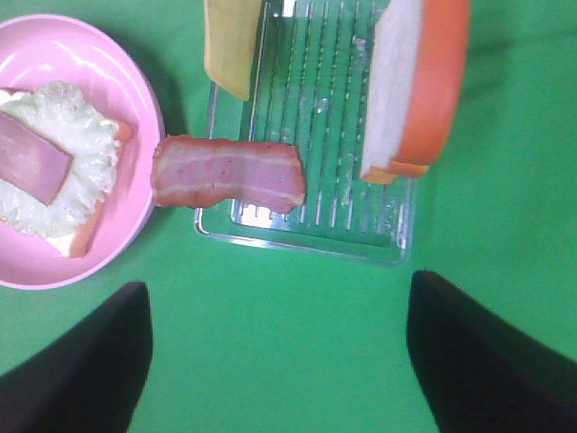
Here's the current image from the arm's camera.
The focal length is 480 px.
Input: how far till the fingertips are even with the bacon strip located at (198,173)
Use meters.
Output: 0.18
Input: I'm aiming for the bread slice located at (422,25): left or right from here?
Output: right
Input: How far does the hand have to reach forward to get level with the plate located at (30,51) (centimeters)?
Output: 31
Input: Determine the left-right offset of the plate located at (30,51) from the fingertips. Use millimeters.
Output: 188 to the left
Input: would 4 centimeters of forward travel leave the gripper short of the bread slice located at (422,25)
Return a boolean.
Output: true
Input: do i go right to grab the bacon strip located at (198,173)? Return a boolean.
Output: false
